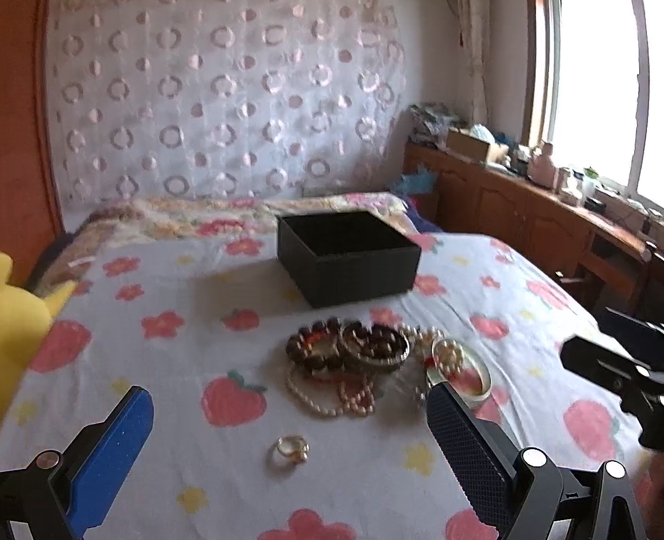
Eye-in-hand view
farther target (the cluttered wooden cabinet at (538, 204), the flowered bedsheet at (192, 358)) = cluttered wooden cabinet
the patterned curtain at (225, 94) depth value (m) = 1.79
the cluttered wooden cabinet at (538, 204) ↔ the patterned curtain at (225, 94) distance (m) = 1.81
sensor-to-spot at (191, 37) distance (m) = 1.53
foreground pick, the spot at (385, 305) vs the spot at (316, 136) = spot at (385, 305)
